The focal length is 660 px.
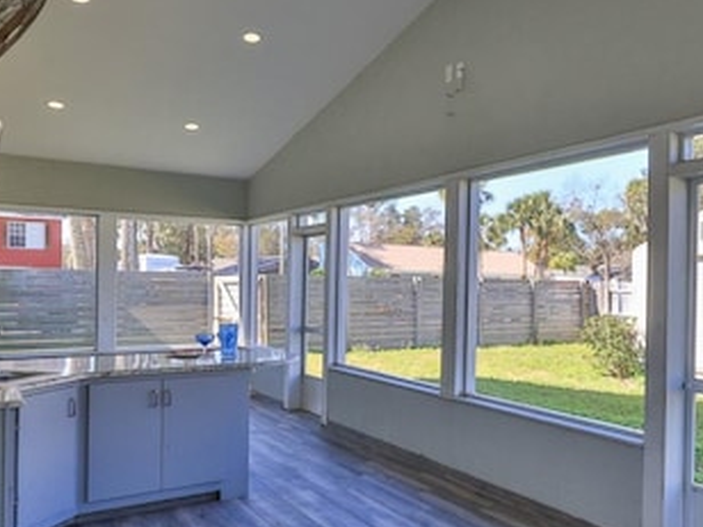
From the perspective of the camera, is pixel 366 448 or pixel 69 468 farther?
pixel 366 448

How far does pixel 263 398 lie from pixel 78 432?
152 inches

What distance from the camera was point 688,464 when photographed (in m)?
2.98

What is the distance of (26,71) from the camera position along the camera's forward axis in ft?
17.7

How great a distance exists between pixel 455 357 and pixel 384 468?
103 centimetres

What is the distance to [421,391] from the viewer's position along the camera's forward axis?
4802mm

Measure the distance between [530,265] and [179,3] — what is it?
113 inches

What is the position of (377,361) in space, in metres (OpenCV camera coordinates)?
(0.24, 0.83, 5.52)

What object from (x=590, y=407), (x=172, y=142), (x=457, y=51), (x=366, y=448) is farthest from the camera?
(x=172, y=142)

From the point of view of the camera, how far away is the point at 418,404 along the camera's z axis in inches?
190

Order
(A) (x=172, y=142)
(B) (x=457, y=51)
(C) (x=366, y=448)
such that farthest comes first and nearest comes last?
1. (A) (x=172, y=142)
2. (C) (x=366, y=448)
3. (B) (x=457, y=51)

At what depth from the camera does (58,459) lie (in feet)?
12.1

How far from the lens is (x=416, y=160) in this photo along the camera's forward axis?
487cm

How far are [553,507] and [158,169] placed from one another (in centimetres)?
574

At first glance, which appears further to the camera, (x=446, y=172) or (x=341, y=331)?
(x=341, y=331)

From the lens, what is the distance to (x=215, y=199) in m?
7.95

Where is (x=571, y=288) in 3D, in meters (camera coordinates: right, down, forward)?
(1.32, 0.15, 3.78)

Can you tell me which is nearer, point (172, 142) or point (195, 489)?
point (195, 489)

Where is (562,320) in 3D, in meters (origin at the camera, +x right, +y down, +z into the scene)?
(1.28, 0.35, 3.83)

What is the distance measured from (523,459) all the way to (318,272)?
10.8 ft

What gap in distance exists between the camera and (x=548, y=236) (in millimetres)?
3973

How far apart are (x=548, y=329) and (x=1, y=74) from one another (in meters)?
4.48

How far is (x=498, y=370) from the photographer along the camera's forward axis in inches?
168
